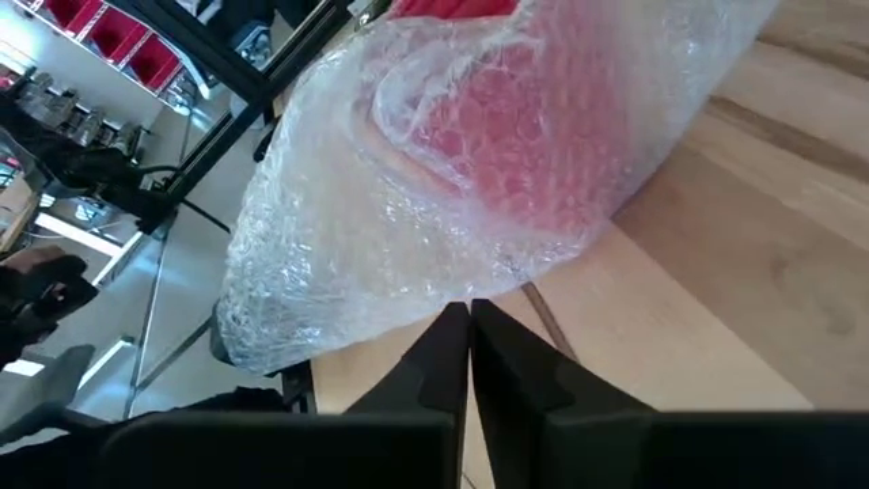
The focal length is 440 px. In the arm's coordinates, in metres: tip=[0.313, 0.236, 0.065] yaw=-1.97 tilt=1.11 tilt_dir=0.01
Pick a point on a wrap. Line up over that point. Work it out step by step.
Wrap: at (448, 177)
Going straight down, the gripper lands at: (599, 391)
Gap right in the image ≈ -0.001 m
Gap up in the image ≈ 0.042 m
Image right, in the arm's axes = (cos(yaw), sin(yaw)) = (cos(-1.97), sin(-1.97)) = (-0.389, -0.921)
Image up, in the arm's axes = (-sin(yaw), cos(yaw)) = (0.921, -0.389)
Move = gap right * image right + gap up * image up = -0.001 * (-0.389, -0.921) + 0.042 * (0.921, -0.389) = (0.039, -0.015) m
New position = tip + move = (0.313, 0.236) + (0.039, -0.015) = (0.352, 0.221) m
Distance to move = sqrt(0.039^2 + (-0.015)^2) = 0.042 m
Already lined up (within 0.02 m)? 0.042 >= 0.02, so no
